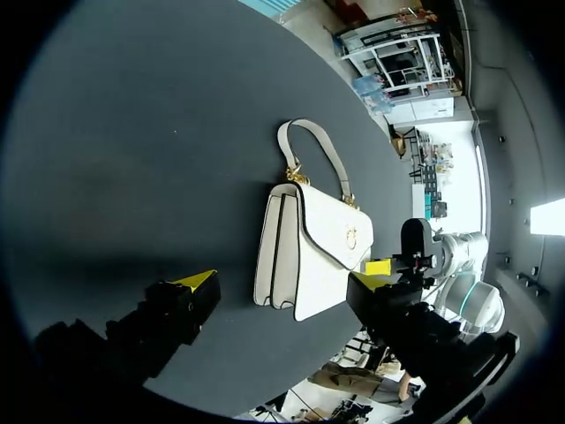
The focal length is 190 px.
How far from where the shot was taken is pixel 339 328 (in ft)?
1.148

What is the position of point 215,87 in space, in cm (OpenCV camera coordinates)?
(-7.1, -13.2, 16.0)

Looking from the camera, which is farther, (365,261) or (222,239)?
(365,261)

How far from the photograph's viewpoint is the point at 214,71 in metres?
0.157

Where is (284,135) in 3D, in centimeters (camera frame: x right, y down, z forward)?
(0.3, -9.2, 21.7)

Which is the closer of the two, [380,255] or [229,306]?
[229,306]

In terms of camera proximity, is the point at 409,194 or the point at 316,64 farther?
the point at 409,194

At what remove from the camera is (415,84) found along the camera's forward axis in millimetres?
2432

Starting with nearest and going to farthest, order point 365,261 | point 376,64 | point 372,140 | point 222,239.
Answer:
point 222,239, point 365,261, point 372,140, point 376,64

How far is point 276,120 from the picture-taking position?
222 millimetres

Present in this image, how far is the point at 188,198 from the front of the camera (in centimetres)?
14.8

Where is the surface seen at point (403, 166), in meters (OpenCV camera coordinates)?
(0.728, -0.263, 0.937)

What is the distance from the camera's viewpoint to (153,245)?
4.92 inches

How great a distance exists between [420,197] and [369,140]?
124.4 cm

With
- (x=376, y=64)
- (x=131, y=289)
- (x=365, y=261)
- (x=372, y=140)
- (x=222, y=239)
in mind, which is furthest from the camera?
(x=376, y=64)

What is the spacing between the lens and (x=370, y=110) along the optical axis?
9.916 feet

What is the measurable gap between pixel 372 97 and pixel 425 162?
2.781 metres

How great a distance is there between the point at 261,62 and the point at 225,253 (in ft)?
0.833

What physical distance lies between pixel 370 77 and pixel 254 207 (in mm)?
3623

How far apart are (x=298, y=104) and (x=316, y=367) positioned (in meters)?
0.508

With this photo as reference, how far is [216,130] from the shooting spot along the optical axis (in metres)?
0.165

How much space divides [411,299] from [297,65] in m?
0.355

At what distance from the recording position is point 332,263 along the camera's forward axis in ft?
0.644
